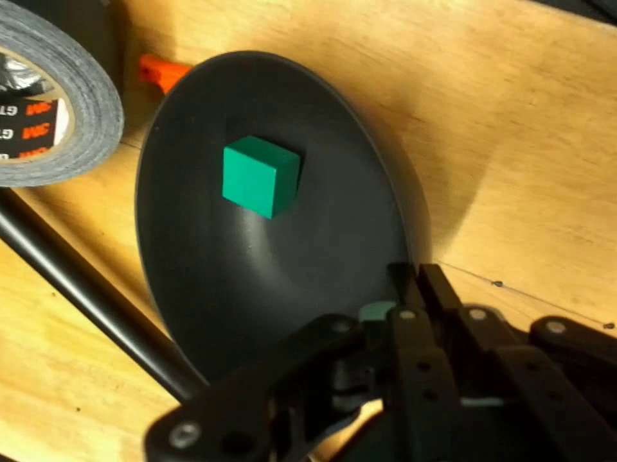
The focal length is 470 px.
What's the camera depth reading for the bowl at (330, 244)? Use a full sentence.
The bowl at (330, 244) is at a depth of 24.8 centimeters.
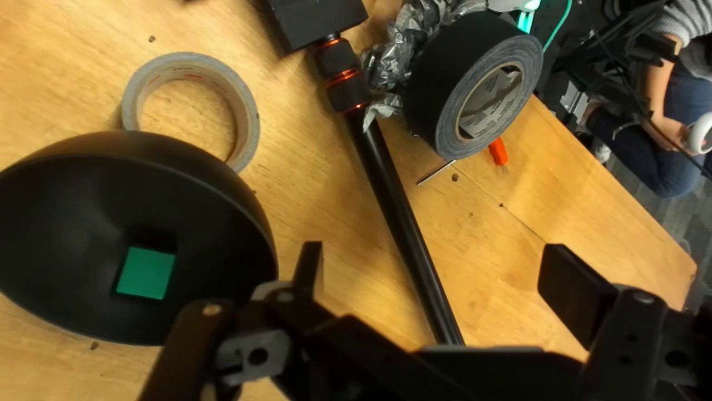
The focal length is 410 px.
What's the camera depth reading for the green square at (146, 272)? Use a full sentence.
The green square at (146, 272) is at a depth of 29.7 centimeters.
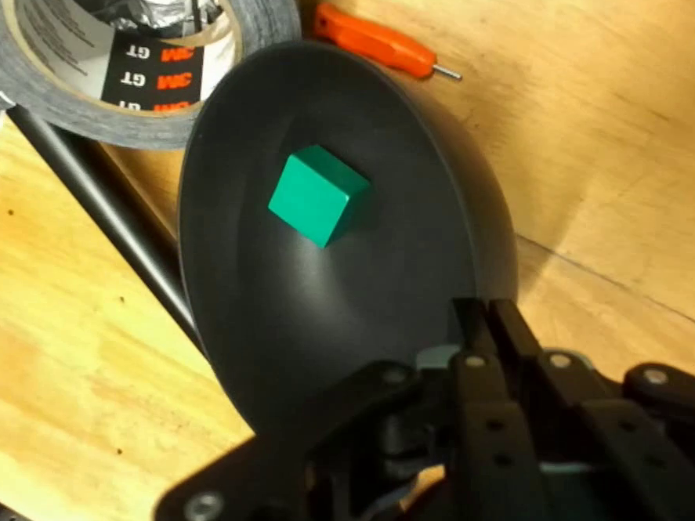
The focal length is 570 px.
What's the camera depth reading for the tape roll at (151, 80)? Use a full sentence.
The tape roll at (151, 80) is at a depth of 26.1 centimeters.
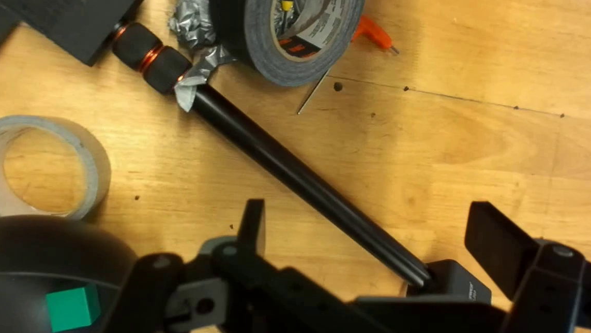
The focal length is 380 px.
What's the camera depth reading for the black bowl at (25, 298)? Use a full sentence.
The black bowl at (25, 298) is at a depth of 33.1 centimeters.
